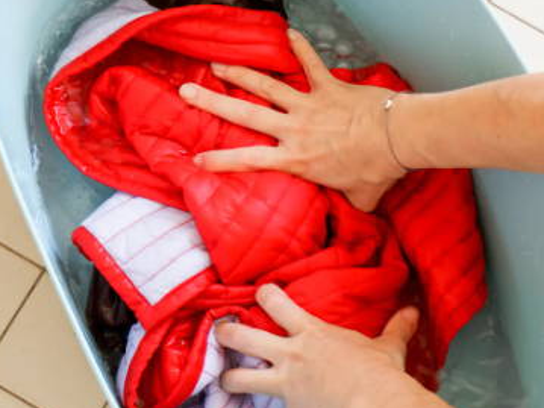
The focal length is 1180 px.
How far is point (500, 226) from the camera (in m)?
0.944
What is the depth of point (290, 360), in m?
0.882
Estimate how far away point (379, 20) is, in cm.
98.3
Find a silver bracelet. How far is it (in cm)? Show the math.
Position in the image: (387, 129)
Edge pixels: (388, 97), (405, 172)
Size in pixels = sqrt((405 - 388)^2 + (172 - 97)^2) = 77 px
Physical size: about 5.7 cm
Depth = focal length * physical size / size in pixels = 1180 * 5.7 / 77 = 87.4 cm
